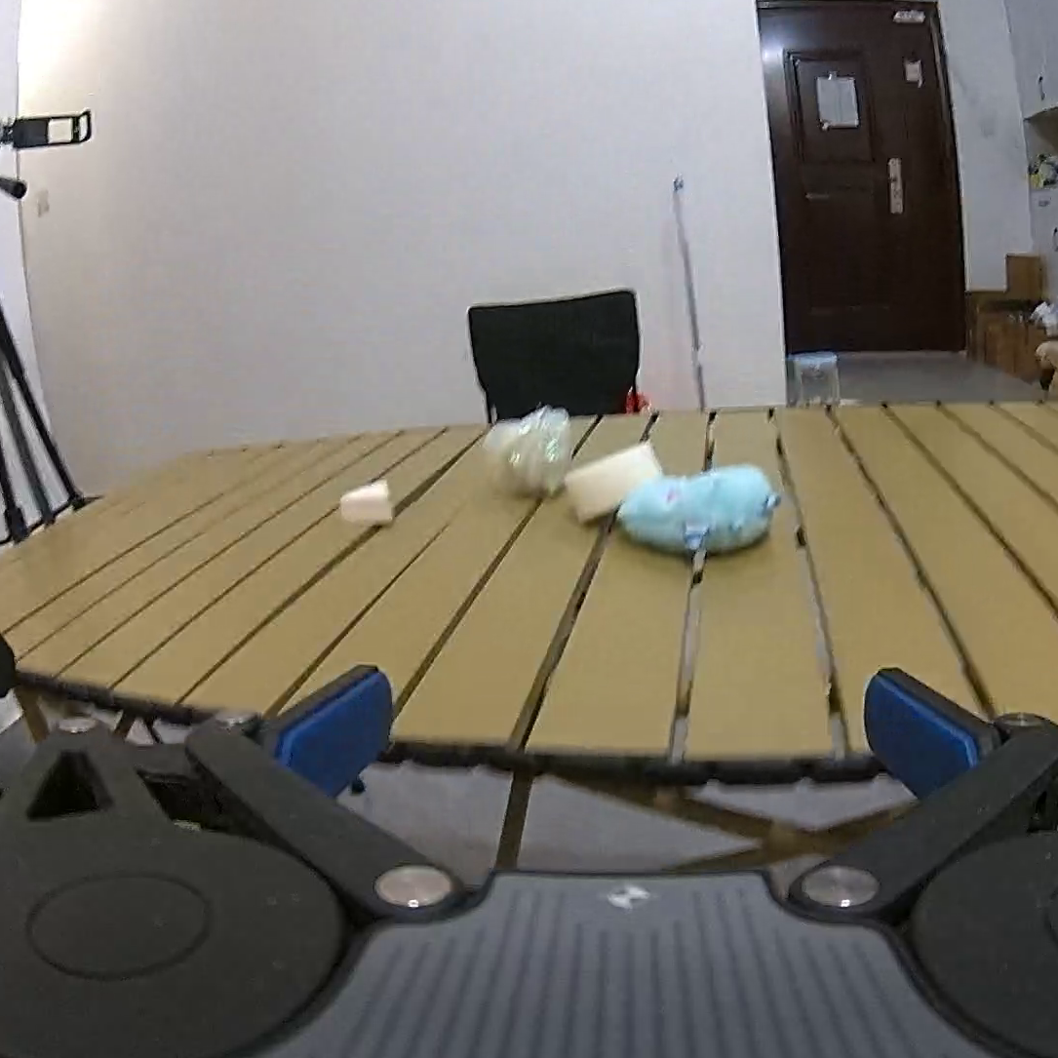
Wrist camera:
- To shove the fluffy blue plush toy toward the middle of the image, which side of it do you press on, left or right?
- Right
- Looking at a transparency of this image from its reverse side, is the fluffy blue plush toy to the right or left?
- Left
